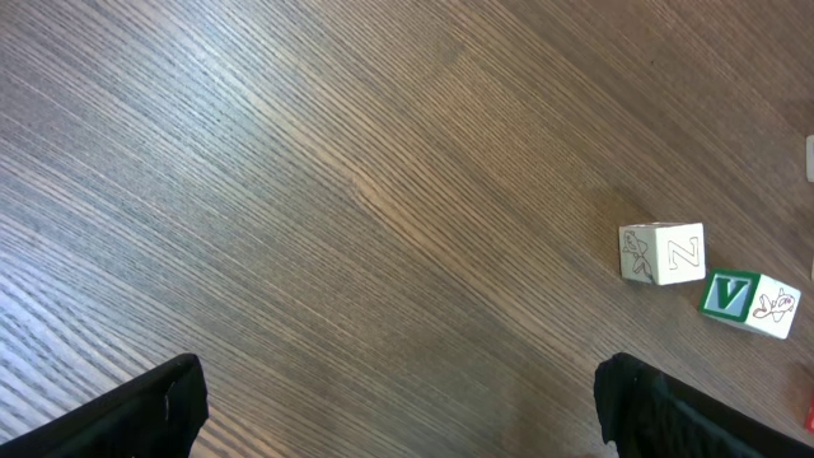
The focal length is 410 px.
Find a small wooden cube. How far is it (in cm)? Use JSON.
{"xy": [659, 246], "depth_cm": 21.1}
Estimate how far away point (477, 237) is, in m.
0.223
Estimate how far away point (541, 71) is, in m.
0.228
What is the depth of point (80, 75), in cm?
18.5
